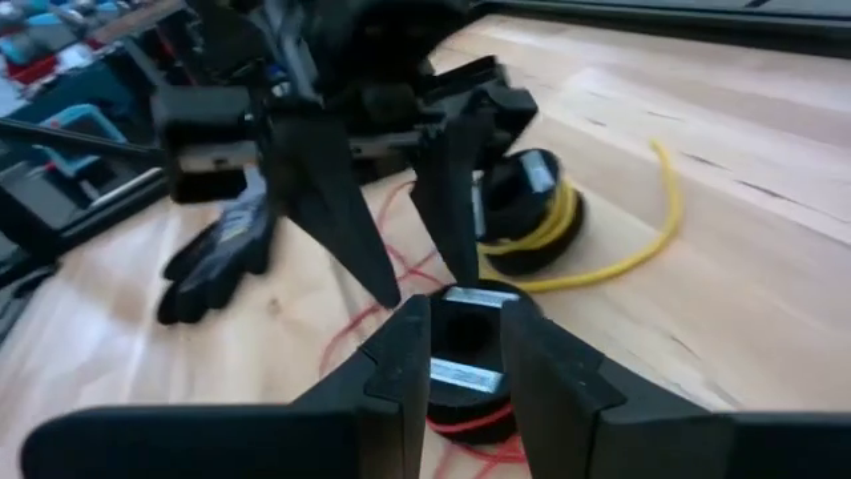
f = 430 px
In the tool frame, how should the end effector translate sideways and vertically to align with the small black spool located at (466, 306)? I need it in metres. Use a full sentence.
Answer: The sideways and vertical offset from the gripper's axis to the small black spool located at (466, 306) is 0.006m to the right and 0.039m down.
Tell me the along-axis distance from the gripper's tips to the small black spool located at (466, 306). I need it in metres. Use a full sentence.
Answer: Projected onto the approach axis, the distance from the fingertips to the small black spool located at (466, 306) comes to 0.074m.
